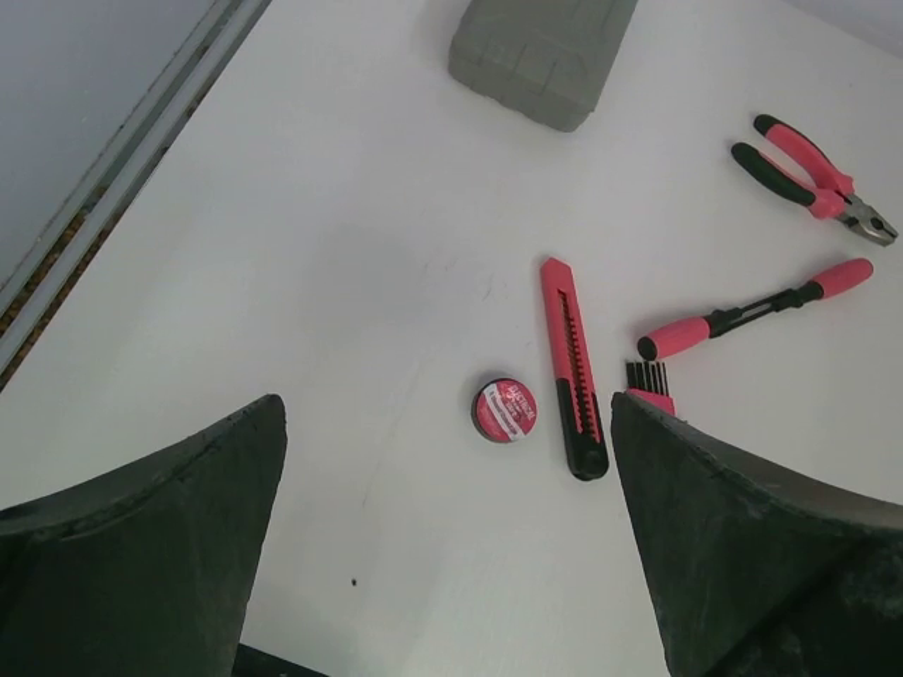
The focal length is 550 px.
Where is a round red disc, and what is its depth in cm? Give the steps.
Position in the image: (502, 405)
Edge pixels: (482, 389), (527, 434)
Size in pixels = √((527 − 482)² + (434 − 389)²) = 64 px
Real size ≈ 4.2 cm
Depth = focal length × real size ÷ size in pixels = 550 × 4.2 ÷ 64 = 36.1 cm
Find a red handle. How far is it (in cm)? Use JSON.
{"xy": [848, 274], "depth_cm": 44.3}
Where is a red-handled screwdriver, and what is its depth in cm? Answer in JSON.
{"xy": [682, 334], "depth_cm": 39.7}
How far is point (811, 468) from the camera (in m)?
0.409
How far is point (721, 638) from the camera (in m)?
0.089
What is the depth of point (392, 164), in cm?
41.3
